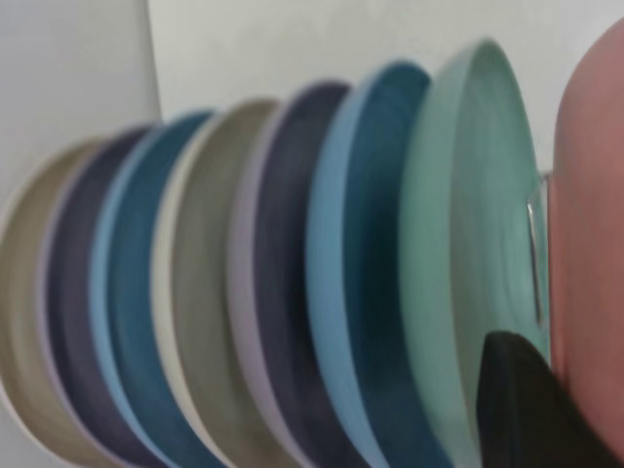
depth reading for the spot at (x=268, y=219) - 23.7 centimeters
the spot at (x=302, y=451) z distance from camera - 23.7 centimeters
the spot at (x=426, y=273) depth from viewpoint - 20.1 centimeters
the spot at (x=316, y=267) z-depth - 21.8 centimeters
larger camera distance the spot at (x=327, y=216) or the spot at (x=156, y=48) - The spot at (x=156, y=48)
